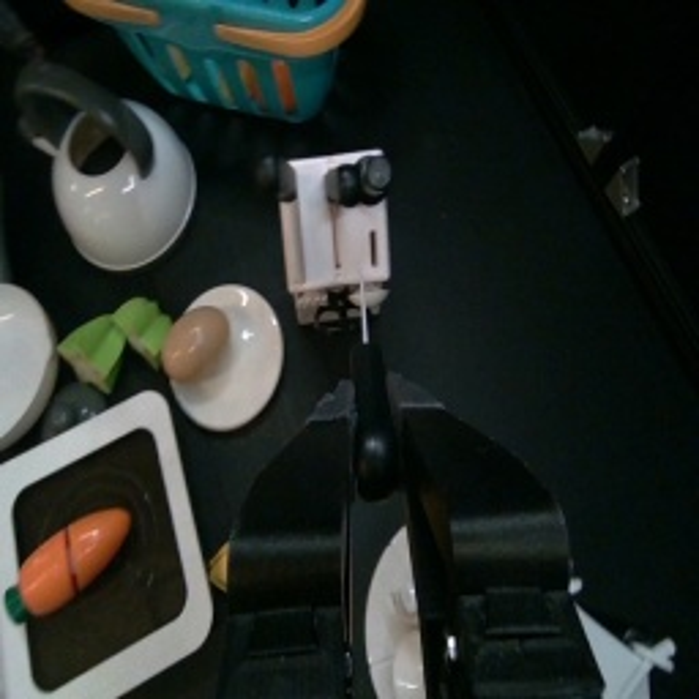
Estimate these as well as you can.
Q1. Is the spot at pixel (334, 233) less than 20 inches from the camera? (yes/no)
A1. Yes

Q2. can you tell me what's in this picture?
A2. a black gripper holds a thin tool with a black handle over a dark surface scattered with toy kitchen things, including pretend food, dishes, a white kettle and a basket.

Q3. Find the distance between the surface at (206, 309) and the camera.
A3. 13.4 inches

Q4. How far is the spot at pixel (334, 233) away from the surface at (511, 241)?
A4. 7.6 inches

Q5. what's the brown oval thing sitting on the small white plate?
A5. it looks like a toy egg.

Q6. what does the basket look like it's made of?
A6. it looks like it's made of plastic.

